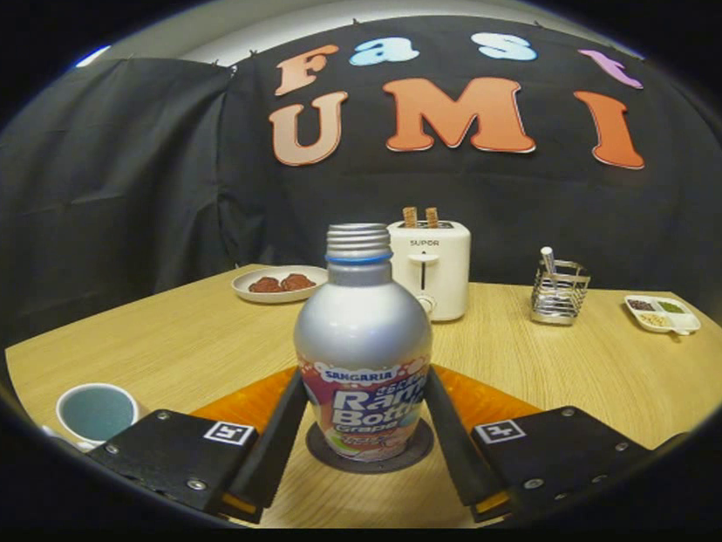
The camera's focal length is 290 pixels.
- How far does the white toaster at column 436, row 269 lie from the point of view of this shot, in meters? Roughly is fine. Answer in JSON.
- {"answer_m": 0.39}
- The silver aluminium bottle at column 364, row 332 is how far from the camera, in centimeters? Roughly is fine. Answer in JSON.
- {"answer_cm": 11}
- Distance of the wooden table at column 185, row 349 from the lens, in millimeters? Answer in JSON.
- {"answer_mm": 326}
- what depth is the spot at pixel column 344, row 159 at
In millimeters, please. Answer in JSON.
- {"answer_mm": 755}
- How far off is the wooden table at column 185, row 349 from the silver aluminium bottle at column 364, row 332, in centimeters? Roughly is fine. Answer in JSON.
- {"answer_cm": 34}
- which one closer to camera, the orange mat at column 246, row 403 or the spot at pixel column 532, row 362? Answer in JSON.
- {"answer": "orange mat at column 246, row 403"}
